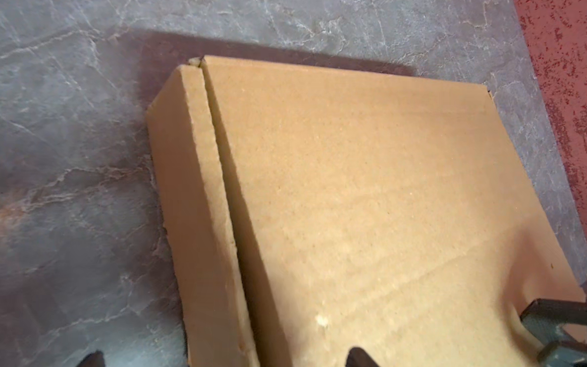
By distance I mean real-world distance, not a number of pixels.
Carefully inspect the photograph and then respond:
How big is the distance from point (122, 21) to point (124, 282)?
0.397 feet

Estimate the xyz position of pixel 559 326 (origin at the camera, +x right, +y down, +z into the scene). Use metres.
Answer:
(0.135, 0.070, 0.210)

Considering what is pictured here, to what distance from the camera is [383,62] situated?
1.050 feet

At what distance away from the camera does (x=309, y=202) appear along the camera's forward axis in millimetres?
136

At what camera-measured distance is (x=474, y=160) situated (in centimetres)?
25.7

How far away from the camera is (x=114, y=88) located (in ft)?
0.483

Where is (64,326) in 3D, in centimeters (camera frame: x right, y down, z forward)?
(-8.9, 5.3, 11.7)

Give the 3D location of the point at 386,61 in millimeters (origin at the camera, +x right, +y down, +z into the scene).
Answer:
(79, -103, 324)

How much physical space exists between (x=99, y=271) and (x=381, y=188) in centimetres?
13.3

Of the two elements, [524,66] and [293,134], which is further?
[524,66]

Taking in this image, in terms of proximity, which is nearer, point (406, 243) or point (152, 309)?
point (152, 309)

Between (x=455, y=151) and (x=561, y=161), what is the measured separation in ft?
1.528

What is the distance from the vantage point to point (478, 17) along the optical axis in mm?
506

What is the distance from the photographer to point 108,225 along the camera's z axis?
134mm

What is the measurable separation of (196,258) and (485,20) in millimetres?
548

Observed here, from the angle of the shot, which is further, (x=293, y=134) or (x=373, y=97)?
(x=373, y=97)

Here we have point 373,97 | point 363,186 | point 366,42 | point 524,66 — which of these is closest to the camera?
point 363,186

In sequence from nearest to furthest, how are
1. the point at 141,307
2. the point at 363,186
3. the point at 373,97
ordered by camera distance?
1. the point at 141,307
2. the point at 363,186
3. the point at 373,97

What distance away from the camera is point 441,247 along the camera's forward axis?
0.624ft

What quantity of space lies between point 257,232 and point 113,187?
0.074 m

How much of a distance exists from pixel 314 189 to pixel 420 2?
341 millimetres

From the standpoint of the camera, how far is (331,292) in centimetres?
12.9

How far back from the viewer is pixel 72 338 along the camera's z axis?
0.118 m
